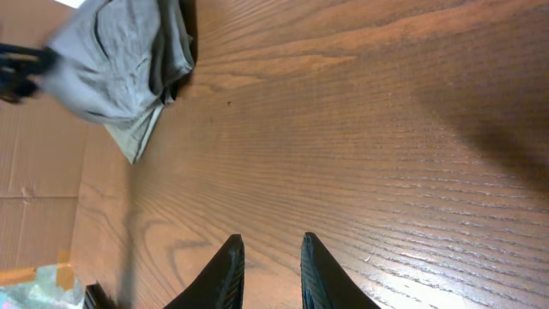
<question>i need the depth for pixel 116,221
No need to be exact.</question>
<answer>576 millimetres.</answer>
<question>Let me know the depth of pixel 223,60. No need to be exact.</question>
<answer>344 millimetres.</answer>
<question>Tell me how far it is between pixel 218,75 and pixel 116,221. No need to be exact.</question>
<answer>420 millimetres.</answer>
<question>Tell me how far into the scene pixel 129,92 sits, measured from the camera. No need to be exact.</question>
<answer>394 millimetres.</answer>
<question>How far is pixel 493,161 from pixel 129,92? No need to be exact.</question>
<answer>414 millimetres.</answer>
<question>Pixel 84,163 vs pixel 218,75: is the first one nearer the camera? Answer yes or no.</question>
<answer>No.</answer>
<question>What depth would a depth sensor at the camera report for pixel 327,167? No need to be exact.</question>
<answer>214 millimetres.</answer>
